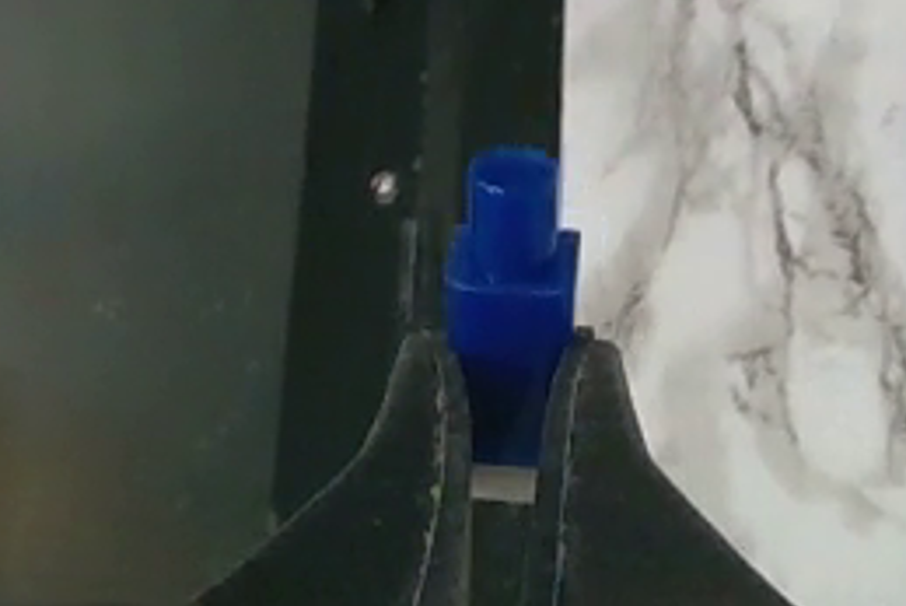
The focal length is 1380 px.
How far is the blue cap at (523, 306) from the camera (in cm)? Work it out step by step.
Actual span ≈ 1.3 cm
Edge pixels: (444, 300), (570, 310)
Span in the image = sqrt((570 - 444)^2 + (310 - 300)^2) = 126 px
Distance from the camera = focal length * actual span / span in the image = 1380 * 1.3 / 126 = 14.2 cm
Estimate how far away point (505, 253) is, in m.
0.137
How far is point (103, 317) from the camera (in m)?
0.570
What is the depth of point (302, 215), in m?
0.499
